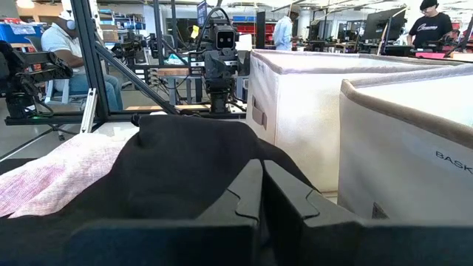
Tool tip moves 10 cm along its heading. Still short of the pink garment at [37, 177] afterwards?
yes
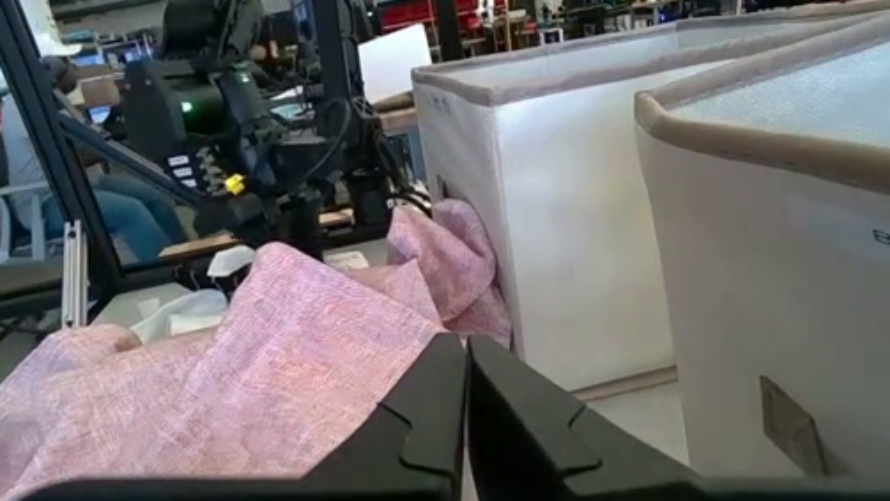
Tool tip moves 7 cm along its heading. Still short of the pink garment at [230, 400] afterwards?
yes
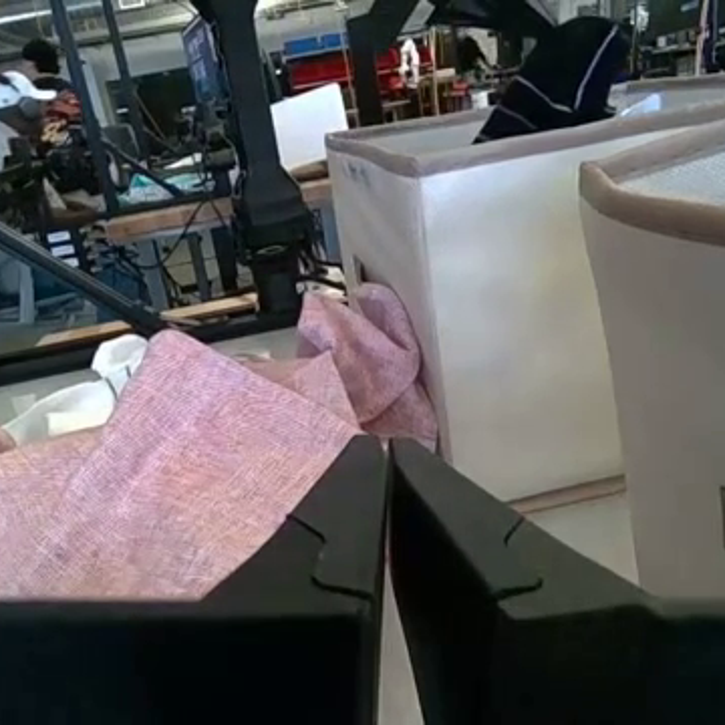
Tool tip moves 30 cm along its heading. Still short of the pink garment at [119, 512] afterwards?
no
